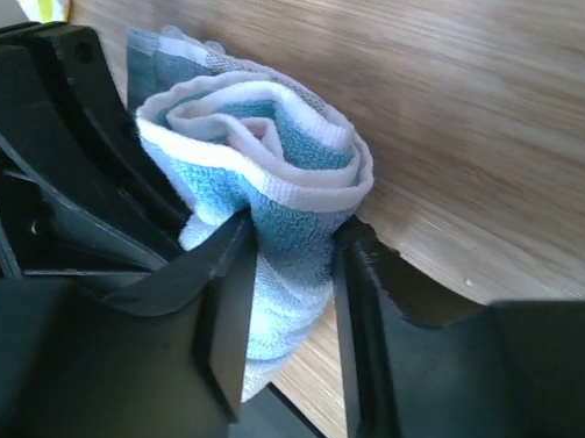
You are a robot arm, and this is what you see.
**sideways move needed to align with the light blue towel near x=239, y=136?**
left by 0.5 inches

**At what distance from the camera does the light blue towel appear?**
approximately 4.7 inches

